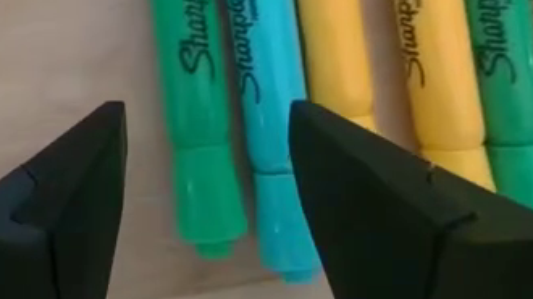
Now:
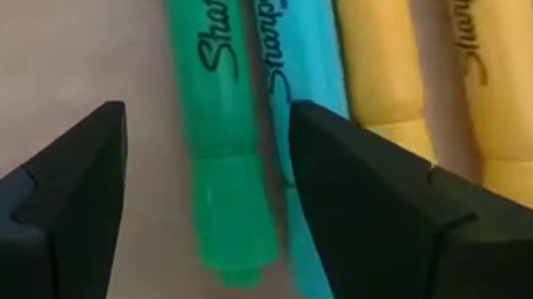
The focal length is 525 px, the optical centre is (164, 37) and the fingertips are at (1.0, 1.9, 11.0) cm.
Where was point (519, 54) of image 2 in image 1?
[452, 60]
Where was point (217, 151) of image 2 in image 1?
[195, 143]
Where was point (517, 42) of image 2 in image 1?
[451, 50]
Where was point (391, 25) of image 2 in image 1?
[346, 34]
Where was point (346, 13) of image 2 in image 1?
[308, 23]
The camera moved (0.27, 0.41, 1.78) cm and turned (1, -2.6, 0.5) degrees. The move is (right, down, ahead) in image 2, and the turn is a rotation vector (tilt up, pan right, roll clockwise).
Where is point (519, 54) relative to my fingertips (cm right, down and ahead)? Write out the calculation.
In image 1: (452, 60)
Lens distortion: small
Without the rotation = (452, 60) rotated by (-1, 2.6, -0.5) degrees = (484, 67)
Disparity in x = 484 - 519 = -35 px
Pixels from centre = 484 - 164 = 320 px
Depth = (focal length × move right - pixels from centre × move ahead) / disparity = (525 × 0.27 - 320 × 1.78) / (-35) = (141.75 - 569.6) / (-35) = -427.85 / (-35) = 12.2 cm
Right of the camera ≈ 8.4 cm
Down from the camera ≈ 0.4 cm
Offset = (right, down, depth) - fingertips = (8.4, 0.4, 12.2) - (1.0, 1.9, 11.0) = (7.4, -1.5, 1.2) cm
Would closing now pinch that exact spot? no
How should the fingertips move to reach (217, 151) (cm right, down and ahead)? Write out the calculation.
In image 1: (195, 143)
Lens distortion: small
Without the rotation = (195, 143) rotated by (-1, 2.6, -0.5) degrees = (220, 153)
Disparity in x = 220 - 217 = 3 px, too small to triangulate
Depth by eye ≈ 11.8 cm
Right of the camera = (x - centre x) × depth / focal length = (217 - 164) × 11.8 / 525 = 1.2 cm
Down from the camera = (y - centre y) × depth / focal length = (151 - 37) × 11.8 / 525 = 2.6 cm
Offset = (right, down, depth) - fingertips = (1.2, 2.6, 11.8) - (1.0, 1.9, 11.0) = (0.2, 0.7, 0.8) cm
Would closing now pinch that exact spot? maybe
